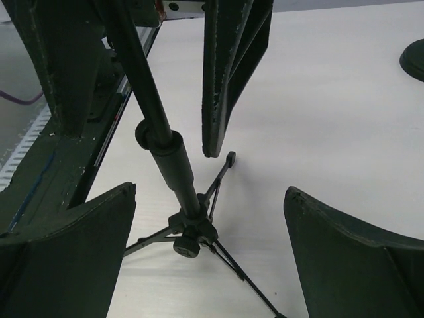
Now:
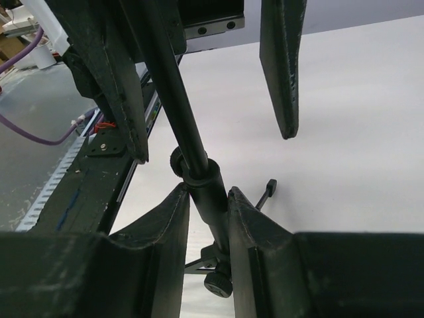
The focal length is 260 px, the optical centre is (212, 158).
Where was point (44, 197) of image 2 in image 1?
[16, 160]
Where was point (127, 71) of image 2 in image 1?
moved
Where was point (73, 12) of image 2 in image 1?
moved
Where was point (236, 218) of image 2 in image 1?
on the gripper
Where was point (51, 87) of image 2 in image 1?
[17, 44]
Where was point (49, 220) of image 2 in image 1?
[23, 182]
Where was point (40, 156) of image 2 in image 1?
[9, 117]
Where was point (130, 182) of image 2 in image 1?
[108, 148]
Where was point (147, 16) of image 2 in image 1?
moved
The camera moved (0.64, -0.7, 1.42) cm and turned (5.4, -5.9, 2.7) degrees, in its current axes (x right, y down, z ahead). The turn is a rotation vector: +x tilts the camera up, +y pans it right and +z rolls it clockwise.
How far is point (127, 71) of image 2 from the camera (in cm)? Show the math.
In image 1: it moved, so can't triangulate
Estimated depth ≈ 14.3 cm
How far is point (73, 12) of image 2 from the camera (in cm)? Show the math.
In image 1: it moved, so can't triangulate
Estimated depth ≈ 11.4 cm
